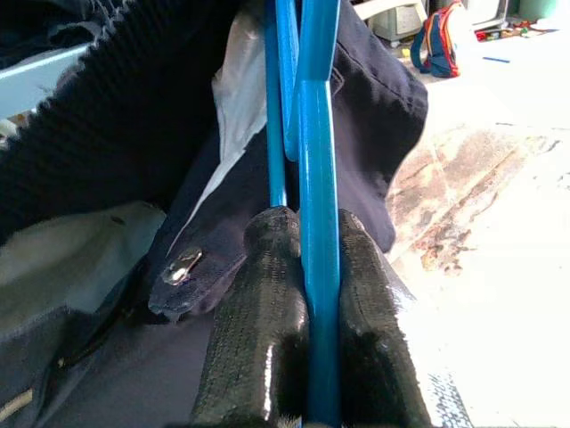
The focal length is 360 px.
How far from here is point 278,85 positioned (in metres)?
0.127

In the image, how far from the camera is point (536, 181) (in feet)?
3.701

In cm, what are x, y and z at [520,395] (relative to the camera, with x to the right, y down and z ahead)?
(47.8, 37.5, 72.9)

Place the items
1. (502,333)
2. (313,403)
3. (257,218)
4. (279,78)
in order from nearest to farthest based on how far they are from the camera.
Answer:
(313,403), (257,218), (279,78), (502,333)

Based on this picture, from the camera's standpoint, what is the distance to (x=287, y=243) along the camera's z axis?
7.2cm

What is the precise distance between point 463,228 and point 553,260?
0.738 feet

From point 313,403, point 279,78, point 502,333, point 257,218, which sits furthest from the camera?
point 502,333

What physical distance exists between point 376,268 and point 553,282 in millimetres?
1057

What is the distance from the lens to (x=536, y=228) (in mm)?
1003

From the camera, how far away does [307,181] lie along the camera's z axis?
2.80 inches

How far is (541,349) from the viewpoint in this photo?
0.782 meters

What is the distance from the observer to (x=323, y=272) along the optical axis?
66 millimetres

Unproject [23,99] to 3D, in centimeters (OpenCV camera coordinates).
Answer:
(-29.7, -12.6, 41.0)

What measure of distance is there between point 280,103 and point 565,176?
4.372 feet

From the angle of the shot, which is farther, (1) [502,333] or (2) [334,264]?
(1) [502,333]

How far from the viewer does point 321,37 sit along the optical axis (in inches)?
2.78

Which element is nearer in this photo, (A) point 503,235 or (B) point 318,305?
(B) point 318,305

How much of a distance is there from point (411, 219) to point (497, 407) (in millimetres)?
540

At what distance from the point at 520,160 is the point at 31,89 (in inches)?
52.93

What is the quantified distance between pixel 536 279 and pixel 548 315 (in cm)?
9.8

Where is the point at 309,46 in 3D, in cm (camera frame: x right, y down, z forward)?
(0.5, -3.2, 7.1)

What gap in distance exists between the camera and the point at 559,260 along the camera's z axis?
0.923m

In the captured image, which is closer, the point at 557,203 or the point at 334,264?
the point at 334,264
